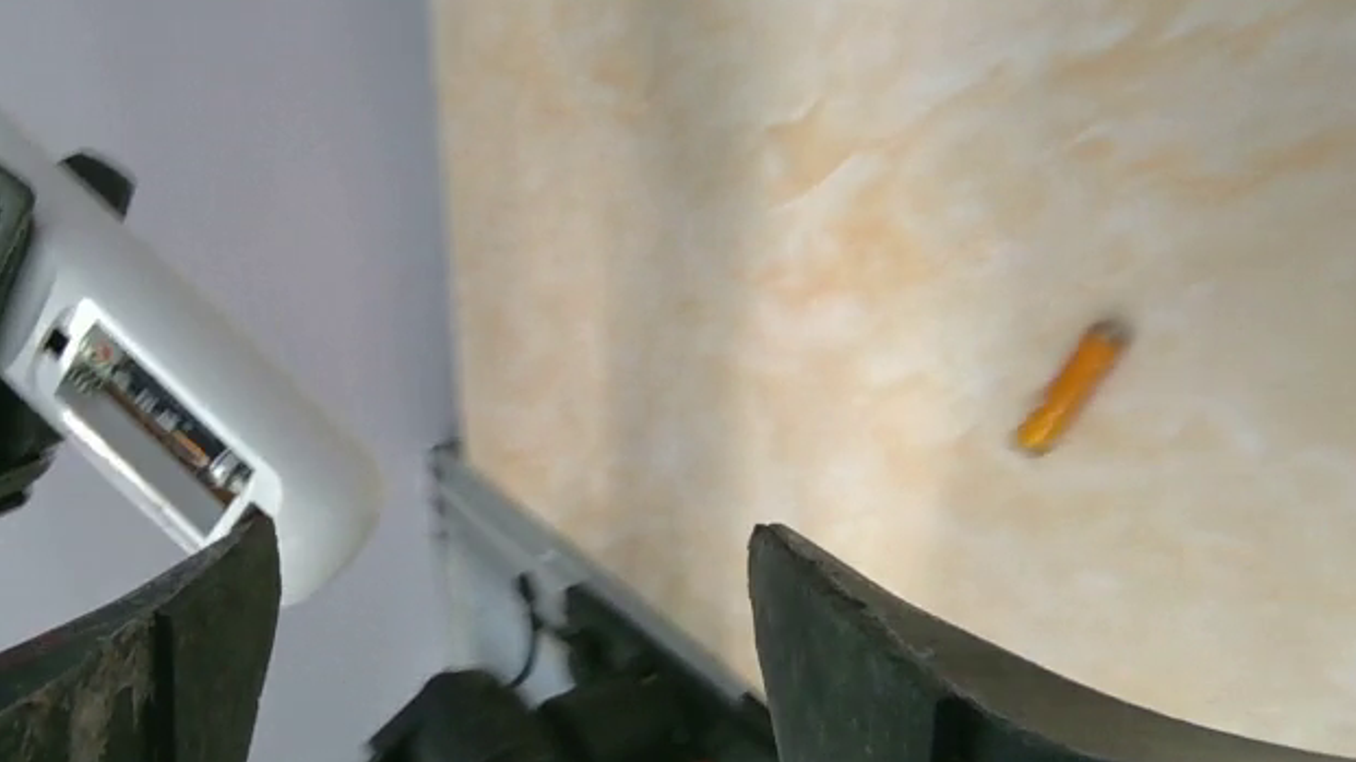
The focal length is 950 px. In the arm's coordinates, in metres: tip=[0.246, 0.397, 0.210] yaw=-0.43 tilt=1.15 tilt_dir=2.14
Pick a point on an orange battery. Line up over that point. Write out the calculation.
Orange battery: pixel (1092, 359)
Going straight down, the gripper lands at: (1202, 371)
Gap right in the picture ≈ -0.023 m
Gap up in the picture ≈ -0.002 m
Picture right, in the arm's axes = (cos(yaw), sin(yaw)) = (cos(-0.43), sin(-0.43)) = (0.909, -0.417)
Picture up, in the arm's axes = (-sin(yaw), cos(yaw)) = (0.417, 0.909)
Move = gap right × picture right + gap up × picture up = -0.023 × (0.909, -0.417) + (-0.002) × (0.417, 0.909) = (-0.022, 0.008) m
Target = tip + move = (0.246, 0.397) + (-0.022, 0.008) = (0.224, 0.405) m
Length of the move = √((-0.022)² + 0.008²) = 0.023 m
Lined up already (within 0.02 m)? 0.023 ≥ 0.02, so no
